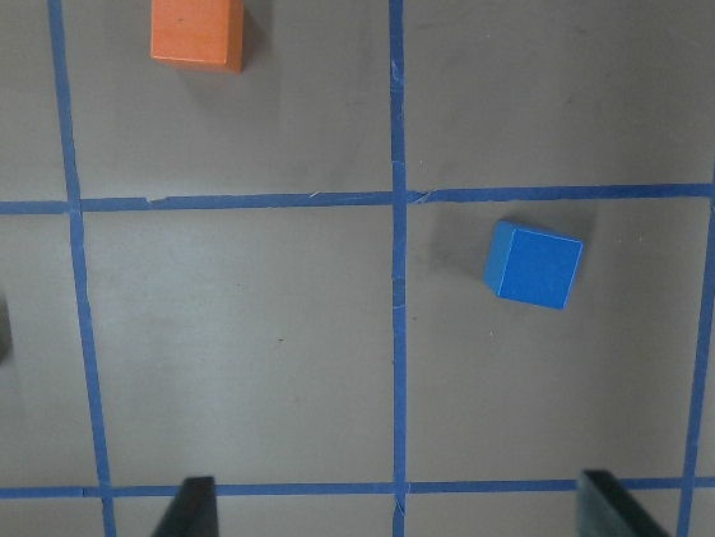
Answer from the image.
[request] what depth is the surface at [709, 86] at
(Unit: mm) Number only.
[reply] 426
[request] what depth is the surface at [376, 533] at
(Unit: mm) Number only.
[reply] 496
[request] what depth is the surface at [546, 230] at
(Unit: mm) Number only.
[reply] 446
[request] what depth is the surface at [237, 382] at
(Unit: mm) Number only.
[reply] 470
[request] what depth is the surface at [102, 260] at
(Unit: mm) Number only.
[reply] 451
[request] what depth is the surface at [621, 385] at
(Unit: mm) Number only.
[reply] 470
